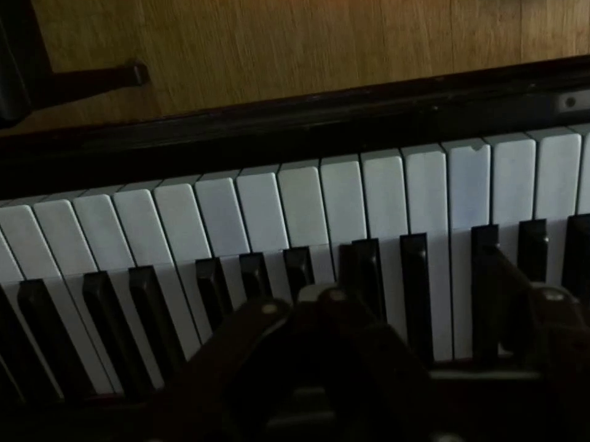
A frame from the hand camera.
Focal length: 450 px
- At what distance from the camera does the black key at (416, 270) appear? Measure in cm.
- 25.3cm
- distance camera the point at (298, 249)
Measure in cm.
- 26.4cm
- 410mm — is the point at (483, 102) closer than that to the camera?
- yes
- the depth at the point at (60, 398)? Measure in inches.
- 12.8in
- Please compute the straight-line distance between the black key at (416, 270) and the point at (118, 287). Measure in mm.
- 180mm
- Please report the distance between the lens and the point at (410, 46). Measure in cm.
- 90.8cm
